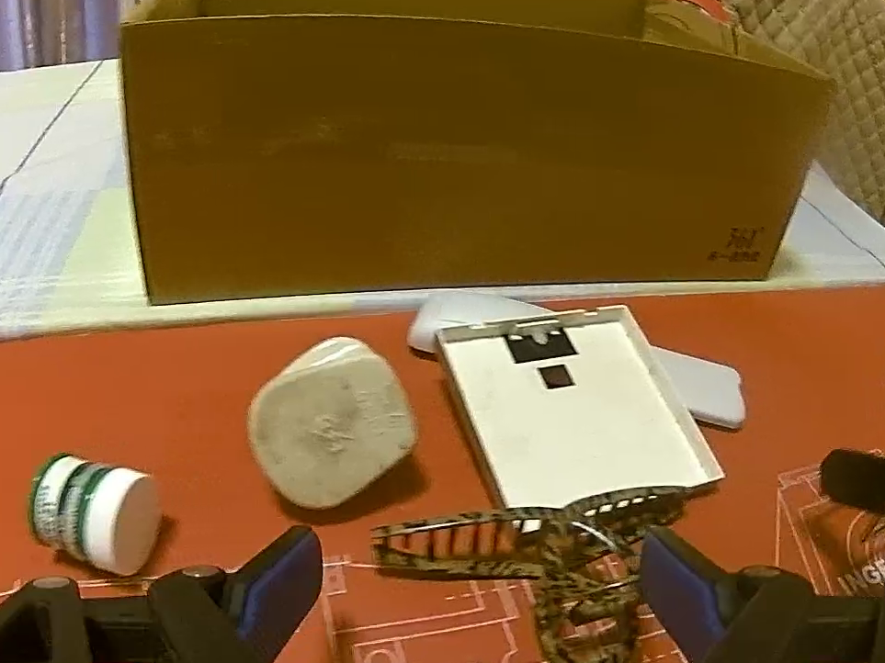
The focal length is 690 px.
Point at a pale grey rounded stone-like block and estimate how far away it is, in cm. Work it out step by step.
Position in the image: (333, 422)
Edges: (263, 475), (396, 375)
Size in the image = √((396 − 263)² + (475 − 375)²) = 166 px
True size ≈ 5.1 cm
Depth = focal length × true size / size in the image = 690 × 5.1 / 166 = 21.2 cm
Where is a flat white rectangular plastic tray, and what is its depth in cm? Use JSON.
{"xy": [576, 413], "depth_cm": 25.3}
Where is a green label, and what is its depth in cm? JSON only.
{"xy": [96, 511], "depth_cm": 16.5}
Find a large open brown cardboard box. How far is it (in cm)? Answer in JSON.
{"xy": [466, 156], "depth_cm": 27.6}
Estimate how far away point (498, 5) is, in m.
0.426
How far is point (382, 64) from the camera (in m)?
0.238
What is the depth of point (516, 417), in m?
0.247
